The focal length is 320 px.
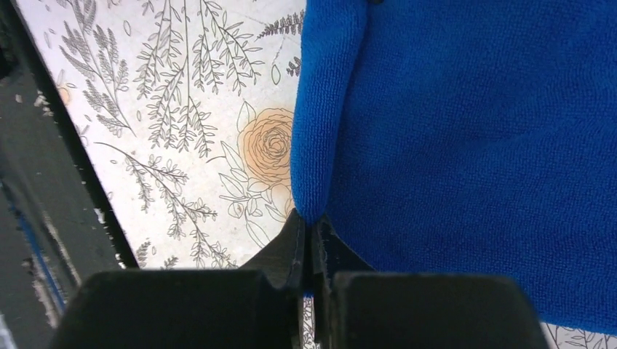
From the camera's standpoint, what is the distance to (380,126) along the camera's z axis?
138 mm

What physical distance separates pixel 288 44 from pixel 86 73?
0.123m

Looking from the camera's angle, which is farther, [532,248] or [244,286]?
[532,248]

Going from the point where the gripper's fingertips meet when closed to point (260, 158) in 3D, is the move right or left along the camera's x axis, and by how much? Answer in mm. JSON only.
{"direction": "left", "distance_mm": 25}

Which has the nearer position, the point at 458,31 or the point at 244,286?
the point at 244,286

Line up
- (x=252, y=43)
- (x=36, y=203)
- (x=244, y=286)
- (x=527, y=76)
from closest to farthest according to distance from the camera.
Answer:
1. (x=244, y=286)
2. (x=527, y=76)
3. (x=252, y=43)
4. (x=36, y=203)

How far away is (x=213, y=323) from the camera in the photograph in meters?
0.031

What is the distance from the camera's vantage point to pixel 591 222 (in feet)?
0.393

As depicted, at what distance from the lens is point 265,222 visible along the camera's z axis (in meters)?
0.168

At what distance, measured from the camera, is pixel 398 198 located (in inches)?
5.55

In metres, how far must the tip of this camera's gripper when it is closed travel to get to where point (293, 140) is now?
0.037

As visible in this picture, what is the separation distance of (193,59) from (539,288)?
191 mm

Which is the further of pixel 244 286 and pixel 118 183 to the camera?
pixel 118 183

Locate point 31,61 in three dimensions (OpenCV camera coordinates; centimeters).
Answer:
(-16.9, -7.1, 18.9)

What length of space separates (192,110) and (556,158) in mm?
168

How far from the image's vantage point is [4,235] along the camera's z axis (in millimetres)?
211

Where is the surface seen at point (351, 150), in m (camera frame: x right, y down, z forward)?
(0.018, -0.013, 0.143)

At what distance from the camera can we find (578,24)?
0.114m

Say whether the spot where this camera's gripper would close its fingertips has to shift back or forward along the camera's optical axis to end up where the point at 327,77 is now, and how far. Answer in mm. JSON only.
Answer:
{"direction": "back", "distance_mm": 21}

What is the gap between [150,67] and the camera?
6.72 inches

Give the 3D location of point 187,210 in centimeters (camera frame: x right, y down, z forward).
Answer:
(-7.0, 1.8, 17.9)

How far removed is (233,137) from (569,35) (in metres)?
0.148

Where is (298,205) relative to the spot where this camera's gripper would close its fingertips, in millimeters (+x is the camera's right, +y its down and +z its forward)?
(-4, -6, -17)

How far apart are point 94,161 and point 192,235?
7.7 cm

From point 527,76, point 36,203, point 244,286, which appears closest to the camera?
point 244,286

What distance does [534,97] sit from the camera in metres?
0.121

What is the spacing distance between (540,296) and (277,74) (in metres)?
0.149
